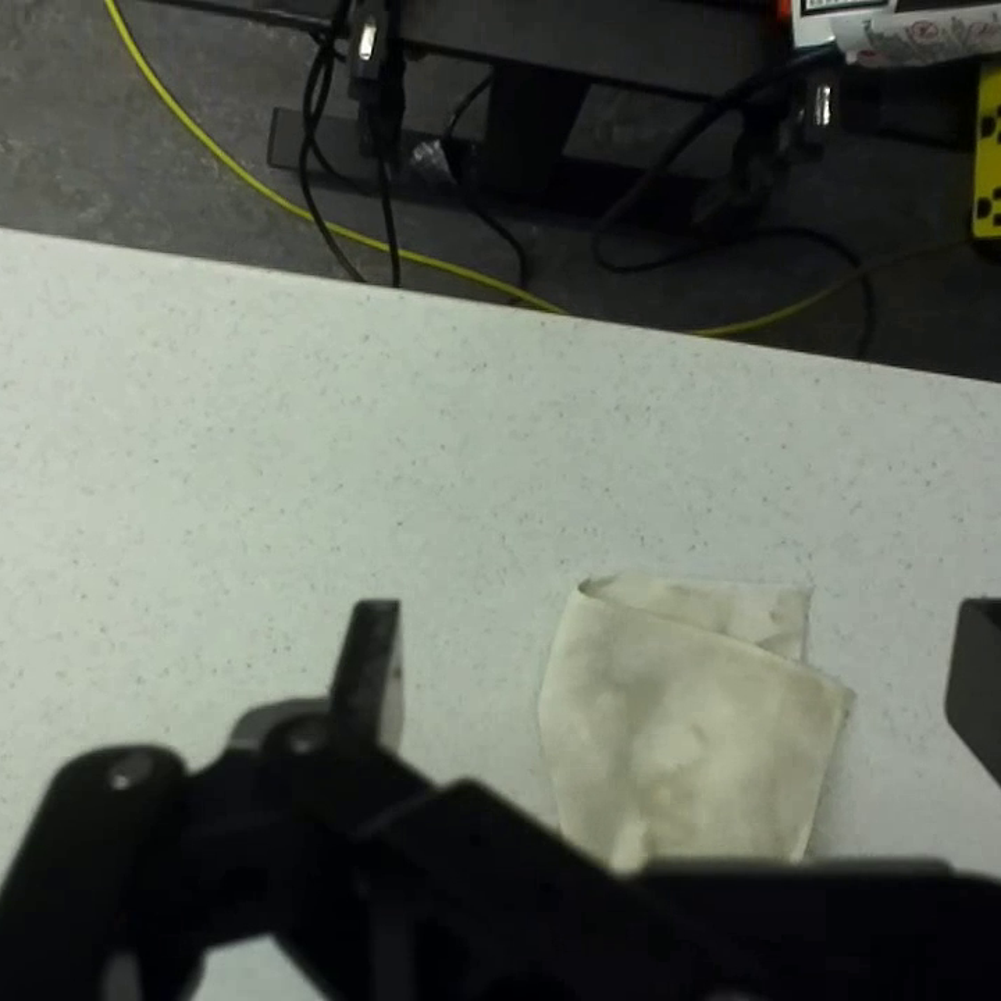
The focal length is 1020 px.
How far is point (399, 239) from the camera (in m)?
1.317
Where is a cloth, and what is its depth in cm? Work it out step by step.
Pixel: (688, 713)
Opposite edges: (540, 713), (836, 743)
Size in pixels = √((836 − 540)² + (743 − 713)²) = 298 px
Actual size ≈ 14.4 cm
Distance = focal length × actual size ÷ size in pixels = 1020 × 14.4 ÷ 298 = 49.3 cm
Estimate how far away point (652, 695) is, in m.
0.498
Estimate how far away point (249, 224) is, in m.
1.339
